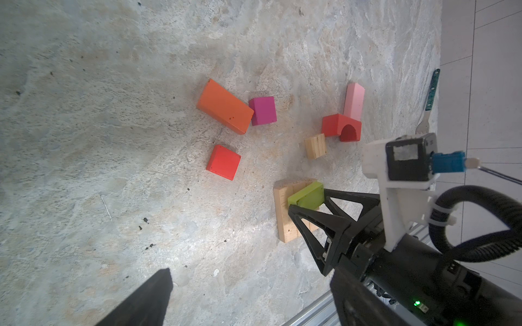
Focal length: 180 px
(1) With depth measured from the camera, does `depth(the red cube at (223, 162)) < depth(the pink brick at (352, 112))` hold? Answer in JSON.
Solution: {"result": "yes"}
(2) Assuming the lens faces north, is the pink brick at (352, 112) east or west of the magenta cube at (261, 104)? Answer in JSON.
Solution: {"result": "east"}
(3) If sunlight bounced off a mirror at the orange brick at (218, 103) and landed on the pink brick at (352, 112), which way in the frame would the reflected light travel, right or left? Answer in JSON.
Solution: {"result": "right"}
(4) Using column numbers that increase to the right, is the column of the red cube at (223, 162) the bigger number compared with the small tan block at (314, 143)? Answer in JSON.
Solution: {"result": "no"}
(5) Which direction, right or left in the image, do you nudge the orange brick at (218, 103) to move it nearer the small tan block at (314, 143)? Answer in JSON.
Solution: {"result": "right"}
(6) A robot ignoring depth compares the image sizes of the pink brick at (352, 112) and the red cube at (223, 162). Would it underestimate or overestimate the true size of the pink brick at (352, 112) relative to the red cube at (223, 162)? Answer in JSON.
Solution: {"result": "underestimate"}
